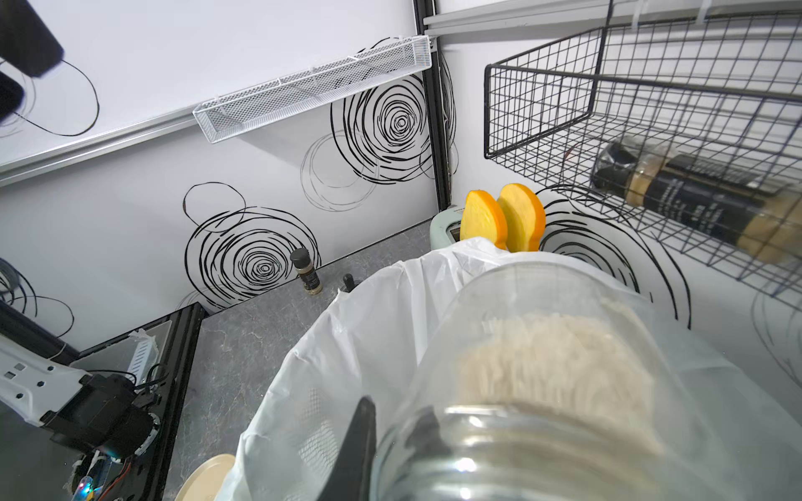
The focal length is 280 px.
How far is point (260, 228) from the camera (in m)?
0.701
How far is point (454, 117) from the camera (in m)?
0.694
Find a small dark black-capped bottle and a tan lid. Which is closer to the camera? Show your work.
Small dark black-capped bottle: at (299, 258), depth ≈ 61.3 cm
Tan lid: at (207, 472), depth ≈ 31.9 cm
Comparison: 31.9 < 61.3
Answer: tan lid
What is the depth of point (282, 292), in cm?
69.8
